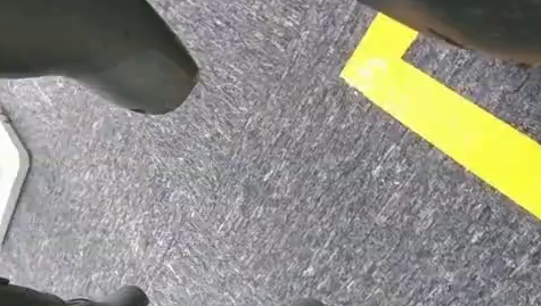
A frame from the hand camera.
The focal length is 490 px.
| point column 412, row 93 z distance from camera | 23.9 inches. |
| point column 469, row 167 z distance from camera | 22.6 inches. |
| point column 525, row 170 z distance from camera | 21.3 inches. |
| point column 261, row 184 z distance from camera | 28.9 inches. |
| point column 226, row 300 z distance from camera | 30.3 inches. |
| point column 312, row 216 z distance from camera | 26.9 inches. |
